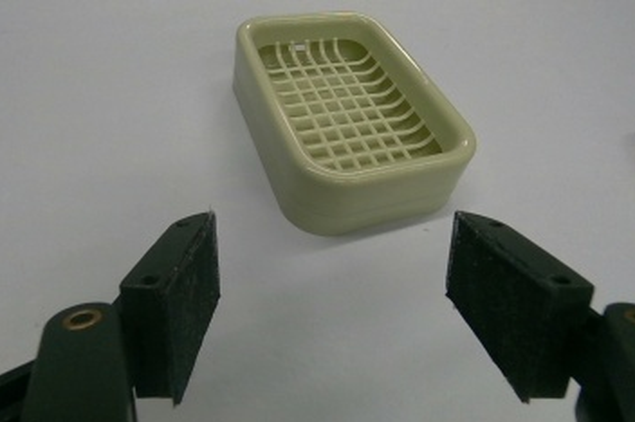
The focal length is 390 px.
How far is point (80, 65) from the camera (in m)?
0.217
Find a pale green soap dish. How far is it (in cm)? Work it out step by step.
Position in the image: (365, 139)
Edges: (256, 148), (430, 81)
Span in pixels = sqrt((430 - 256)^2 + (148 - 81)^2) = 186 px
Real span: about 8.9 cm
Depth = focal length * real span / span in pixels = 390 * 8.9 / 186 = 18.7 cm
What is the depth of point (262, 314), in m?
0.145
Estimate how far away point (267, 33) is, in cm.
20.5
